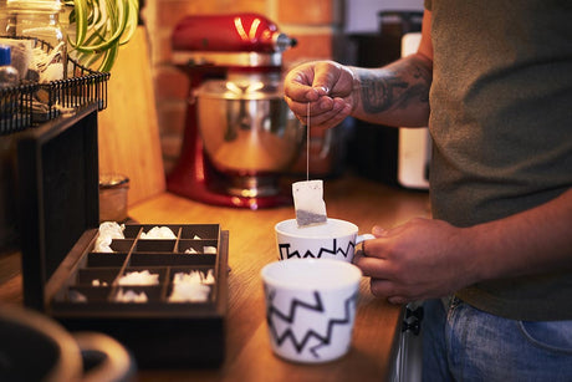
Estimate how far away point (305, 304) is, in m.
0.67
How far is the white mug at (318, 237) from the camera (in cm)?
86.1
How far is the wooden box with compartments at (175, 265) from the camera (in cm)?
70.9
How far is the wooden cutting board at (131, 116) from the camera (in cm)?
142.4
